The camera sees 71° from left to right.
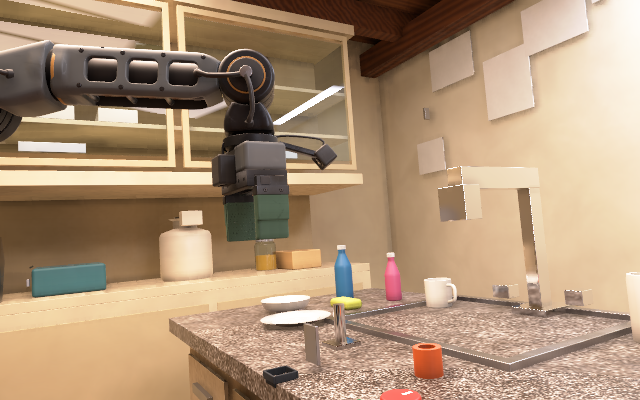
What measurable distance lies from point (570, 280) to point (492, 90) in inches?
44.89

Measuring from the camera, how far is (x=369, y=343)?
3.548 feet

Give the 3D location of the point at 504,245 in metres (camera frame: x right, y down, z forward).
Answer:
(1.072, 0.264, 2.614)

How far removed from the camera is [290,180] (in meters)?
2.34

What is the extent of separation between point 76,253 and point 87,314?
62.6 cm

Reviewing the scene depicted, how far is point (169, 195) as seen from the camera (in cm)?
246.4

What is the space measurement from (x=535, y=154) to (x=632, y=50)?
2.098 feet

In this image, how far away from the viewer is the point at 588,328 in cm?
107.8

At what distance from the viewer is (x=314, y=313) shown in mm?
1456

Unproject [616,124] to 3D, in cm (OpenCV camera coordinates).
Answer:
(136.7, -34.8, 207.4)

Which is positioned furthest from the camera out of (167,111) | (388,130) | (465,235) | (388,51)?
(388,130)

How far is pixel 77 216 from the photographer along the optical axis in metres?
2.35

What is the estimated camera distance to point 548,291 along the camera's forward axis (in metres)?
1.29

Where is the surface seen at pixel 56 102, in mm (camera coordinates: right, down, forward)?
(-324, -120, 553)

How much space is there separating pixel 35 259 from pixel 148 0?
1.38m

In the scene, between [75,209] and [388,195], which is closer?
[75,209]

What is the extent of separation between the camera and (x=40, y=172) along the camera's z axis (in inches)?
70.49

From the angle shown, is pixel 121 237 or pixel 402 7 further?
pixel 402 7

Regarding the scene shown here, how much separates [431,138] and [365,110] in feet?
2.10

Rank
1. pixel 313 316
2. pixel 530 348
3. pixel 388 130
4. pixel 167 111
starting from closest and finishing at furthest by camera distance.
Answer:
pixel 530 348 → pixel 313 316 → pixel 167 111 → pixel 388 130

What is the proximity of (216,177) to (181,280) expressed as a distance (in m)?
1.80

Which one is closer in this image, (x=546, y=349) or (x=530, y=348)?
(x=546, y=349)

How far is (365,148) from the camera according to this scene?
3474 mm
